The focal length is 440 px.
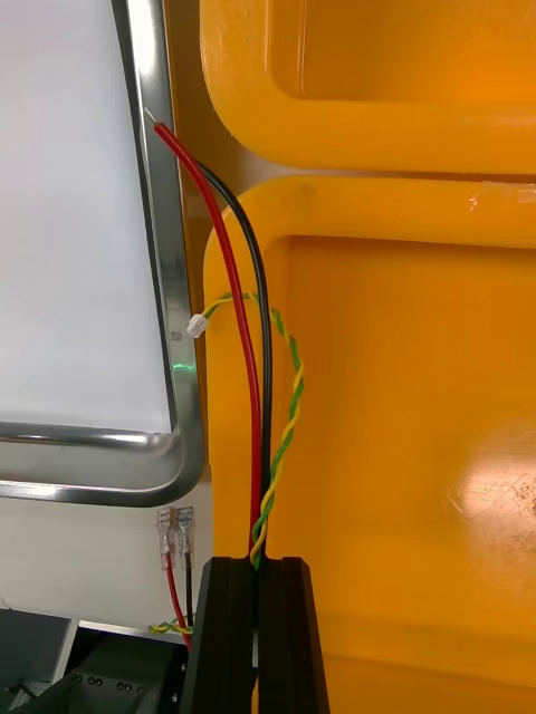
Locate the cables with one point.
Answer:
[267, 368]

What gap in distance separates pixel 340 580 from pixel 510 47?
26.1 centimetres

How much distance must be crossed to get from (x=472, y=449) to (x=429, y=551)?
69 mm

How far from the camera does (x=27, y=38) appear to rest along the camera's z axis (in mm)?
162

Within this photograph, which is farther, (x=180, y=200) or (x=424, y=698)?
(x=424, y=698)

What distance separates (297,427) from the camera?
21.7cm

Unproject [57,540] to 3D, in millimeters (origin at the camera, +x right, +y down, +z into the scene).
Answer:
(-127, 117, 277)

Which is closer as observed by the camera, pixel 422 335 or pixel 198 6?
pixel 198 6

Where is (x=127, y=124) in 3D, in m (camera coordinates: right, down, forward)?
(-0.050, -0.090, 0.169)

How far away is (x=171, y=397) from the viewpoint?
21.3 centimetres

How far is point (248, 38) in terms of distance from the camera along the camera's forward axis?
100 mm

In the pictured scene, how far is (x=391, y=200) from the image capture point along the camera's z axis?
0.11m

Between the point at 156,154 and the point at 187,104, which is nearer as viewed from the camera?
the point at 156,154

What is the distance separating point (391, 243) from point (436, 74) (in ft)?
0.20

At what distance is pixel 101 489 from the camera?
20.9 cm

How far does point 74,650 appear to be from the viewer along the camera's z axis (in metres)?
0.55

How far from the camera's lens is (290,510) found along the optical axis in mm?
238

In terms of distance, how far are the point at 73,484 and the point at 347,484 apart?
13.6 cm
